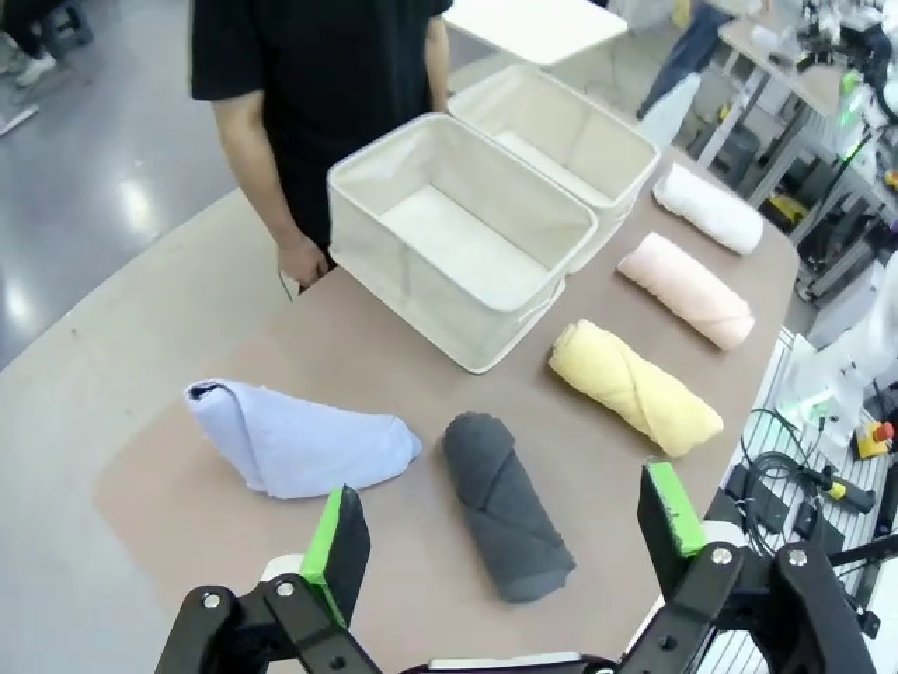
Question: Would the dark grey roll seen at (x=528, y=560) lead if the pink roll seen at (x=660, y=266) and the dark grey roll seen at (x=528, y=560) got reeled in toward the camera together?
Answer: yes

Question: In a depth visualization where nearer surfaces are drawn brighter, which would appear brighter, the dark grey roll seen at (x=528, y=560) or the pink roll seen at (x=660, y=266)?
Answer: the dark grey roll

